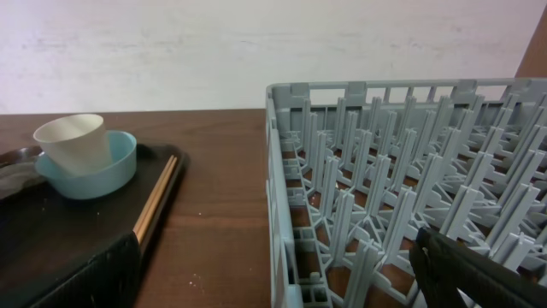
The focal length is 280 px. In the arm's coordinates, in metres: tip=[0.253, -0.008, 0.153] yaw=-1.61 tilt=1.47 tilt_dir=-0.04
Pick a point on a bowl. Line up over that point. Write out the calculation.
Bowl: pixel (80, 187)
Spot straight below the gripper: below the picture
Gap right in the picture ≈ -0.241 m
Gap up in the picture ≈ 0.208 m
Picture right, in the arm's axes = (cos(yaw), sin(yaw)) = (cos(-1.61), sin(-1.61)) = (-0.039, -0.999)
Picture up, in the arm's axes = (-sin(yaw), cos(yaw)) = (0.999, -0.039)
Move = gap right × picture right + gap up × picture up = -0.241 × (-0.039, -0.999) + 0.208 × (0.999, -0.039) = (0.217, 0.233) m
Goal = tip + move = (0.253, -0.008) + (0.217, 0.233) = (0.470, 0.225) m
Distance to move = √(0.217² + 0.233²) = 0.318 m
Already lined up (within 0.02 m)? 0.318 ≥ 0.02, so no
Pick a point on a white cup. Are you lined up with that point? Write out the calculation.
White cup: pixel (74, 148)
Spot straight below the gripper: below the picture
Gap right in the picture ≈ -0.235 m
Gap up in the picture ≈ 0.218 m
Picture right, in the arm's axes = (cos(yaw), sin(yaw)) = (cos(-1.61), sin(-1.61)) = (-0.039, -0.999)
Picture up, in the arm's axes = (-sin(yaw), cos(yaw)) = (0.999, -0.039)
Move = gap right × picture right + gap up × picture up = -0.235 × (-0.039, -0.999) + 0.218 × (0.999, -0.039) = (0.227, 0.226) m
Goal = tip + move = (0.253, -0.008) + (0.227, 0.226) = (0.480, 0.218) m
Distance to move = √(0.227² + 0.226²) = 0.320 m
Lined up (within 0.02 m)? 0.320 ≥ 0.02, so no
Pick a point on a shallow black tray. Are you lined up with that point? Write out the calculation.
Shallow black tray: pixel (55, 228)
Spot straight below the gripper: below the picture
Gap right in the picture ≈ -0.254 m
Gap up in the picture ≈ 0.165 m
Picture right, in the arm's axes = (cos(yaw), sin(yaw)) = (cos(-1.61), sin(-1.61)) = (-0.039, -0.999)
Picture up, in the arm's axes = (-sin(yaw), cos(yaw)) = (0.999, -0.039)
Move = gap right × picture right + gap up × picture up = -0.254 × (-0.039, -0.999) + 0.165 × (0.999, -0.039) = (0.175, 0.247) m
Goal = tip + move = (0.253, -0.008) + (0.175, 0.247) = (0.428, 0.239) m
Distance to move = √(0.175² + 0.247²) = 0.303 m
Lined up (within 0.02 m)? 0.303 ≥ 0.02, so no
